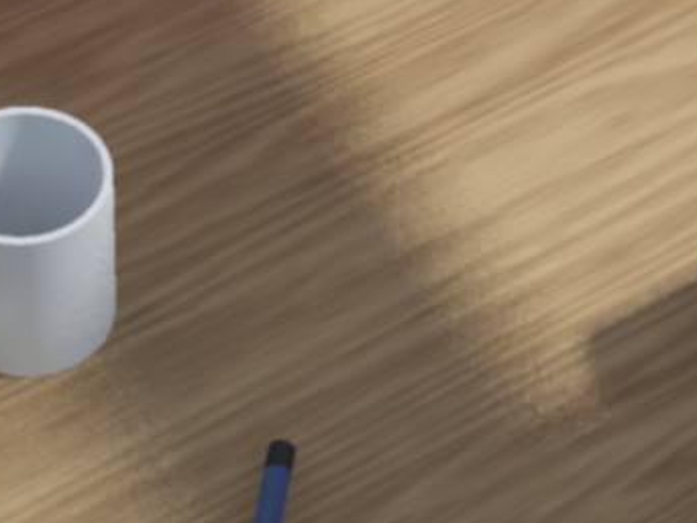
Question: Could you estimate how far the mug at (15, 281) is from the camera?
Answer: Roughly 102.9cm from the viewpoint.

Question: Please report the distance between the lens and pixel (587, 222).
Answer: I'd estimate 114.9cm.

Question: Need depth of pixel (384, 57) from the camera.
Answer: Looks like 120.5cm.

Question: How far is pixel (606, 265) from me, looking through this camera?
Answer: I'd estimate 113.4cm.

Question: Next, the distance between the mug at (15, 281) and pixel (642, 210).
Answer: Roughly 29.4cm.

